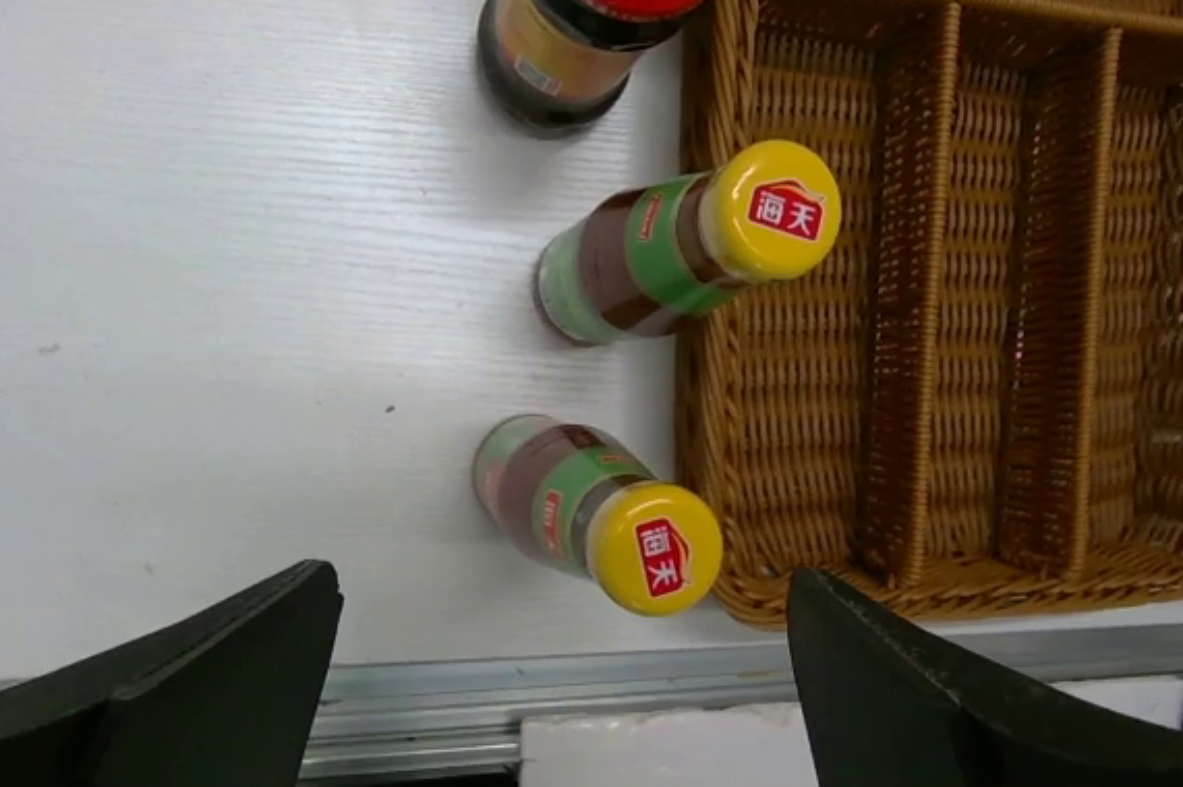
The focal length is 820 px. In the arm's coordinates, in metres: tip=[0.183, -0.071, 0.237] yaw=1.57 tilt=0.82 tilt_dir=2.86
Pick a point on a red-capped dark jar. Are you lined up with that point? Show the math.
Red-capped dark jar: at (558, 48)
Where the gripper would land if it went straight down: (435, 476)
Error right in the picture ~ 0.034 m
Error up in the picture ~ 0.152 m
Picture right, in the arm's axes = (cos(yaw), sin(yaw)) = (cos(1.57), sin(1.57)) = (0.001, 1.000)
Picture up, in the arm's axes = (-sin(yaw), cos(yaw)) = (-1.000, 0.001)
Move = error right * picture right + error up * picture up = 0.034 * (0.001, 1.000) + 0.152 * (-1.000, 0.001) = (-0.152, 0.034) m
Target = tip + move = (0.183, -0.071) + (-0.152, 0.034) = (0.031, -0.037) m
Length of the move = sqrt((-0.152)**2 + 0.034**2) = 0.156 m
Lined up (within 0.02 m)? 0.156 >= 0.02, so no
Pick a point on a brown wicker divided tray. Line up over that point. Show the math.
Brown wicker divided tray: at (997, 413)
Where the gripper would land if it went straight down: (435, 476)
Error right in the picture ~ 0.292 m
Error up in the picture ~ 0.029 m
Picture right, in the arm's axes = (cos(yaw), sin(yaw)) = (cos(1.57), sin(1.57)) = (0.001, 1.000)
Picture up, in the arm's axes = (-sin(yaw), cos(yaw)) = (-1.000, 0.001)
Move = error right * picture right + error up * picture up = 0.292 * (0.001, 1.000) + 0.029 * (-1.000, 0.001) = (-0.029, 0.292) m
Target = tip + move = (0.183, -0.071) + (-0.029, 0.292) = (0.154, 0.221) m
Length of the move = sqrt((-0.029)**2 + 0.292**2) = 0.293 m
Already lined up (within 0.02 m)? 0.293 >= 0.02, so no
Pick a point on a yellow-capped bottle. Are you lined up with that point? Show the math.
Yellow-capped bottle: at (666, 251)
Where the gripper would land if it went straight down: (435, 476)
Error right in the picture ~ 0.050 m
Error up in the picture ~ 0.075 m
Picture right, in the arm's axes = (cos(yaw), sin(yaw)) = (cos(1.57), sin(1.57)) = (0.001, 1.000)
Picture up, in the arm's axes = (-sin(yaw), cos(yaw)) = (-1.000, 0.001)
Move = error right * picture right + error up * picture up = 0.050 * (0.001, 1.000) + 0.075 * (-1.000, 0.001) = (-0.075, 0.050) m
Target = tip + move = (0.183, -0.071) + (-0.075, 0.050) = (0.108, -0.021) m
Length of the move = sqrt((-0.075)**2 + 0.050**2) = 0.090 m
Lined up (within 0.02 m)? 0.090 >= 0.02, so no
